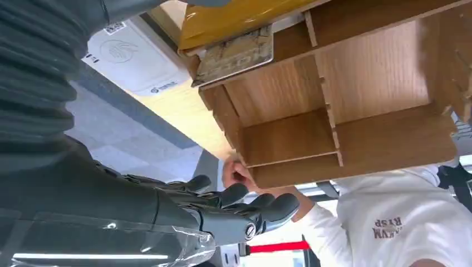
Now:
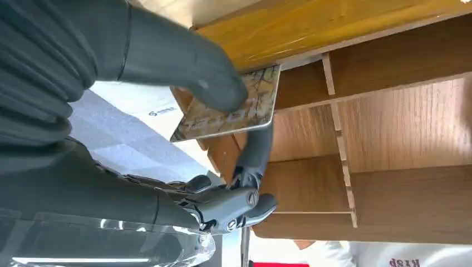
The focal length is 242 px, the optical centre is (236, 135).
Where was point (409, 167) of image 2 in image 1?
[381, 112]
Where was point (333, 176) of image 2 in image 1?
[320, 126]
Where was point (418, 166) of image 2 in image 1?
[388, 111]
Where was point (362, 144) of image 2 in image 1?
[341, 96]
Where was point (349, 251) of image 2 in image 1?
[338, 218]
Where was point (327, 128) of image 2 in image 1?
[311, 85]
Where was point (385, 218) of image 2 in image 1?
[365, 156]
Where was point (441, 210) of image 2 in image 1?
[407, 142]
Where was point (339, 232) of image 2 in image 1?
[328, 174]
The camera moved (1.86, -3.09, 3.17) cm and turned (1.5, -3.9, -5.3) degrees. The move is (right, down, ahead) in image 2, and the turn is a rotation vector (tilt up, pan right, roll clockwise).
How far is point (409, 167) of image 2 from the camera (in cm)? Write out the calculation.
Same point in image 1: (381, 112)
Lens distortion: small
Without the rotation = (381, 112) rotated by (-1.5, 3.9, 5.3) degrees = (405, 132)
Shift in y = 132 − 167 = -35 px
Pixels from centre = 132 − 135 = -3 px
Depth = (focal length × move down − pixels from centre × move ahead) / shift = (242 × (-3.09) − (-3) × 3.17) / (-35) = (-747.78 − (-9.51)) / (-35) = -738.27 / (-35) = 21.1 cm
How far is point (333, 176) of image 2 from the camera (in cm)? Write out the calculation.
Same point in image 1: (320, 126)
Lens distortion: small
Without the rotation = (320, 126) rotated by (-1.5, 3.9, 5.3) degrees = (339, 141)
Shift in y = 141 − 176 = -35 px
Pixels from centre = 141 − 135 = 6 px
Depth = (focal length × move down − pixels from centre × move ahead) / shift = (242 × (-3.09) − 6 × 3.17) / (-35) = (-747.78 − 19.02) / (-35) = -766.8 / (-35) = 21.9 cm
